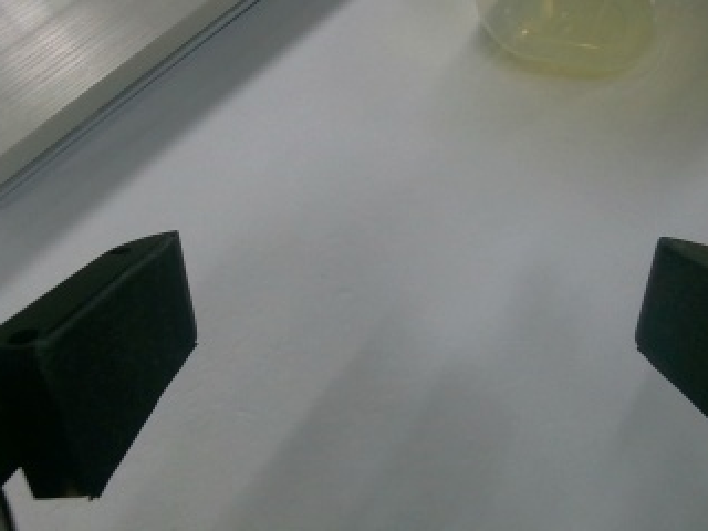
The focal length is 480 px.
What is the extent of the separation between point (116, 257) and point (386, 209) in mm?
98

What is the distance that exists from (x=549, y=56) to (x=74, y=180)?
0.200 m

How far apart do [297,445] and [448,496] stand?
1.65 inches

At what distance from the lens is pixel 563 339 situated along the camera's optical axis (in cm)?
13.3

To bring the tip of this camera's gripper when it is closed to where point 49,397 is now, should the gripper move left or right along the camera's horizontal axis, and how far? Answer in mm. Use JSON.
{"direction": "left", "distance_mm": 50}

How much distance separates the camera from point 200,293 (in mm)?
162

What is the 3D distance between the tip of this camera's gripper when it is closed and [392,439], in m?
0.055

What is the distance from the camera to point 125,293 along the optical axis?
0.077 m

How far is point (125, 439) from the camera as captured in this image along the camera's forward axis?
7.5 cm

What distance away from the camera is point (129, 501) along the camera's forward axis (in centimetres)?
13.3

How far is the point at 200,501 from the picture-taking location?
12.9 cm

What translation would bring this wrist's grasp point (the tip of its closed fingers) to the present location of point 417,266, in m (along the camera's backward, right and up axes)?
(-0.046, 0.009, -0.005)

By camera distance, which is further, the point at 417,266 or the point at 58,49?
the point at 58,49

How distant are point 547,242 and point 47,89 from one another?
21.2cm

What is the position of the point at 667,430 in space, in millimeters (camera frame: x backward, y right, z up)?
(-116, 79, -42)

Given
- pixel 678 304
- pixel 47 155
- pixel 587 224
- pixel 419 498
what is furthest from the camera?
pixel 47 155

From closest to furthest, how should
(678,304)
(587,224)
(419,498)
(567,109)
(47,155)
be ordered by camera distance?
(678,304)
(419,498)
(587,224)
(567,109)
(47,155)

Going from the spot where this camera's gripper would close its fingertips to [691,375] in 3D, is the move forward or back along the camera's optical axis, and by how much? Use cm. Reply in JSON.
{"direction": "back", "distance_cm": 3.5}

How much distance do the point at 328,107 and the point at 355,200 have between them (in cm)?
5.0

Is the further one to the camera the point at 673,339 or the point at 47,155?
the point at 47,155

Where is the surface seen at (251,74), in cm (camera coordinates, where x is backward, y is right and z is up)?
(-21.6, -4.5, 8.5)

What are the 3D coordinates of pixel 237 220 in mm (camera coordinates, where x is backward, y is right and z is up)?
(-175, -41, 16)

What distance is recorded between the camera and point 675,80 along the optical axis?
0.569ft

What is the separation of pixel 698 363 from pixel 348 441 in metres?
0.086

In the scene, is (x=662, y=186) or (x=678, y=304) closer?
(x=678, y=304)

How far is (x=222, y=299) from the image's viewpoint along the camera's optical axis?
15.9 cm

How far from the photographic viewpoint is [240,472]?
0.429 feet
